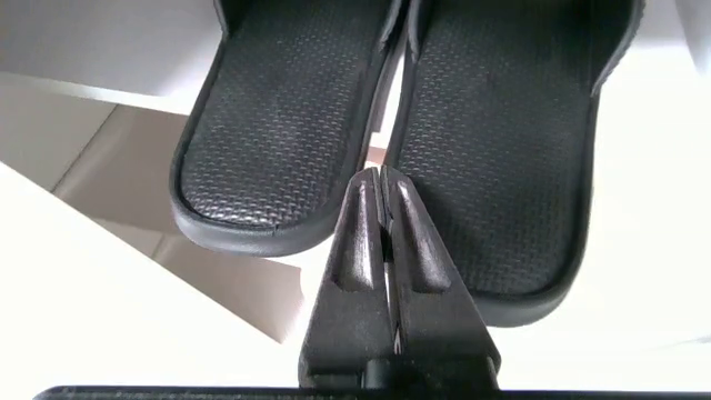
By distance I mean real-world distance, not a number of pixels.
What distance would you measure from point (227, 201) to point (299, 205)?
0.038 metres

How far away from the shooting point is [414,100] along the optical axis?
19.7 cm

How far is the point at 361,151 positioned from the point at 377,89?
0.145 feet

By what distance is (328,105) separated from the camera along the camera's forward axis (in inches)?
8.36

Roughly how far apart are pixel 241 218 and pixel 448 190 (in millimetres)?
102

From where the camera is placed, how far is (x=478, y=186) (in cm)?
17.3

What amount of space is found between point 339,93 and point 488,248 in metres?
0.121

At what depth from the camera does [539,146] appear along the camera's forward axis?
18.5 cm

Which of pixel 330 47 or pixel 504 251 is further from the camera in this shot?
pixel 330 47

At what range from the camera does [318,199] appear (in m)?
0.185

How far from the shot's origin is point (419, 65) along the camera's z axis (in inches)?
8.29

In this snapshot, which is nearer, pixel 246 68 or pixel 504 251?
pixel 504 251

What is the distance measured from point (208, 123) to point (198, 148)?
17 millimetres

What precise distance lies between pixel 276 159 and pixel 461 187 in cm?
9.8

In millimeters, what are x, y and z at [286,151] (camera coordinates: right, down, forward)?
(-38, -27, 199)

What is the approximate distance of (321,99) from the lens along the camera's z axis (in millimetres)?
214

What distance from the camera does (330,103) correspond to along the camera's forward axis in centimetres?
21.2

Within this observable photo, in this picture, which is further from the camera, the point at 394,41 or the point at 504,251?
the point at 394,41

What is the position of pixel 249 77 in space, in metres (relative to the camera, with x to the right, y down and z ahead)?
(-0.066, -0.076, 0.224)

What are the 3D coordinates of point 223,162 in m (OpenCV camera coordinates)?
(-0.071, -0.020, 0.196)

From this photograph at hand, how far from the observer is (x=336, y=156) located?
19.6cm
